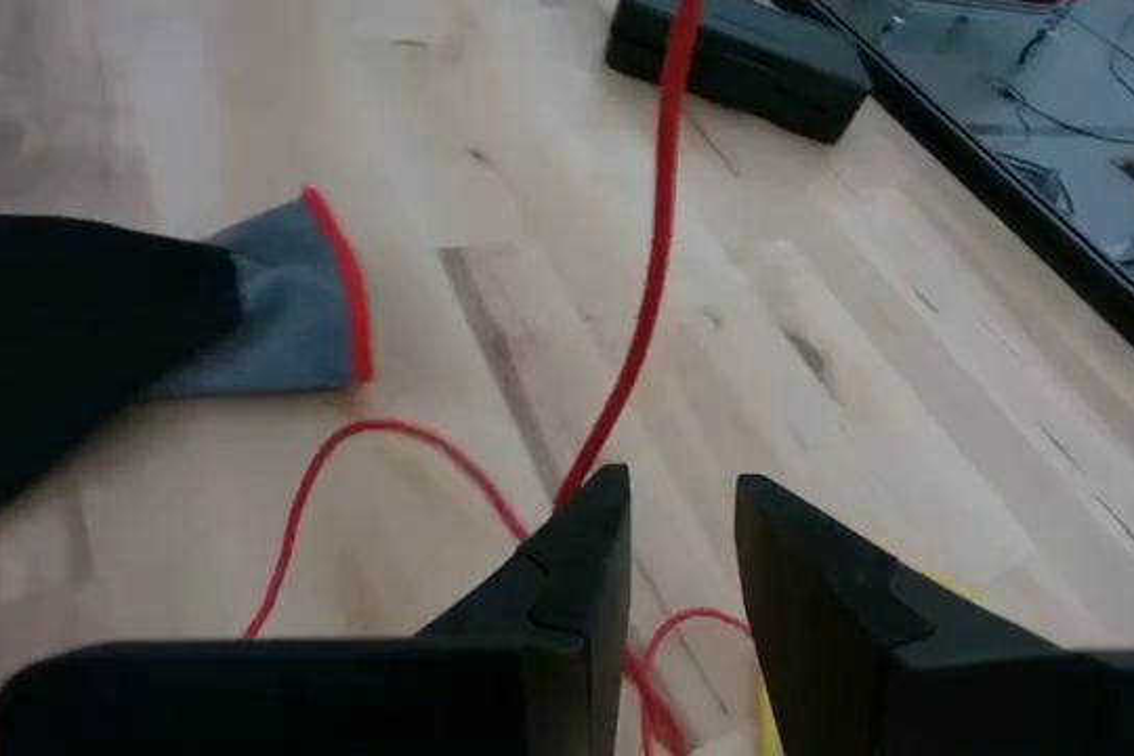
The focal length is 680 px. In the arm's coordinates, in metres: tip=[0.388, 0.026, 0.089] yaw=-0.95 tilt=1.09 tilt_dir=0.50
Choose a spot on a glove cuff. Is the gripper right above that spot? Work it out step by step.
Glove cuff: pixel (284, 316)
Where the gripper would land: (576, 682)
Gap right in the image ≈ -0.098 m
Gap up in the image ≈ 0.090 m
Image right, in the arm's axes = (cos(yaw), sin(yaw)) = (cos(-0.95), sin(-0.95)) = (0.582, -0.813)
Image up, in the arm's axes = (-sin(yaw), cos(yaw)) = (0.813, 0.582)
Move = gap right · image right + gap up · image up = -0.098 · (0.582, -0.813) + 0.090 · (0.813, 0.582) = (0.016, 0.132) m
New position = tip + move = (0.388, 0.026) + (0.016, 0.132) = (0.404, 0.158) m
Distance to move = √(0.016² + 0.132²) = 0.133 m
Lined up (within 0.02 m)? 0.133 ≥ 0.02, so no
